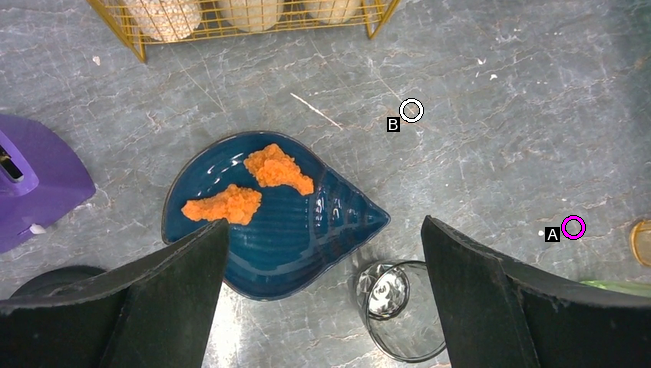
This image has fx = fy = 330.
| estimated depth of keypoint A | 16.2 inches |
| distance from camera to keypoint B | 15.3 inches |
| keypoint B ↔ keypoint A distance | 10.1 inches |
